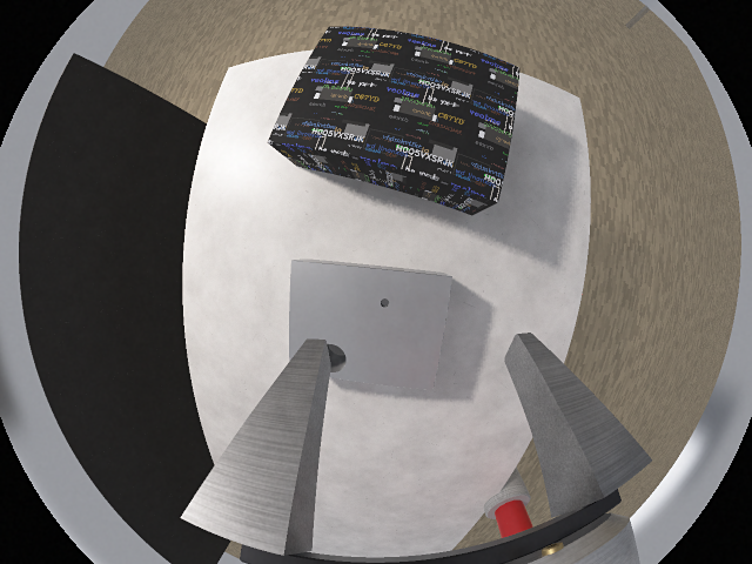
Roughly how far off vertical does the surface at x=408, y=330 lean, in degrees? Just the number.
90
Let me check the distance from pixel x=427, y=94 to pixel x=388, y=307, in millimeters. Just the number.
193
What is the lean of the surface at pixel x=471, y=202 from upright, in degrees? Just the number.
0
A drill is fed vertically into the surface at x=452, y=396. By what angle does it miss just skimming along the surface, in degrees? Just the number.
90
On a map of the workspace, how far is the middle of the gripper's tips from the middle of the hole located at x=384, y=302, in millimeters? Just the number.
24
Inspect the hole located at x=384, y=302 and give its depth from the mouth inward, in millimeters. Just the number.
8
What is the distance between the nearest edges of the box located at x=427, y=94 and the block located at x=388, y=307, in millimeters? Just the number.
69
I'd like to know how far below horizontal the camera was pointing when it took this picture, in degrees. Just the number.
82
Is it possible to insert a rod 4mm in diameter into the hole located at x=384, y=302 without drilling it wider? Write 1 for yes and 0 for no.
1
